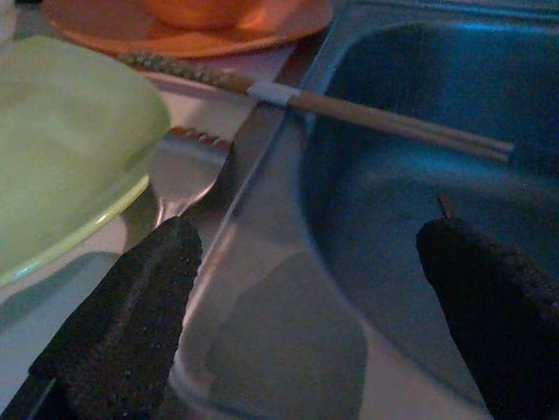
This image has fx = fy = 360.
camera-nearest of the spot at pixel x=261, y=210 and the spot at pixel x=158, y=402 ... the spot at pixel x=158, y=402
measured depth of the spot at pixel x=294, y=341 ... 10.9 centimeters
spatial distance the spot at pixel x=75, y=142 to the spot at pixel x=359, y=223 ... 26.4 centimeters
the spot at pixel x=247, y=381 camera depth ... 10.1 centimeters
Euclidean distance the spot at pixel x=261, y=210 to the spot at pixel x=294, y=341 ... 5.7 centimeters
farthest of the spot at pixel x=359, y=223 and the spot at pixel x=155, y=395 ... the spot at pixel x=359, y=223
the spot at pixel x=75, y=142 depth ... 17.3 centimeters
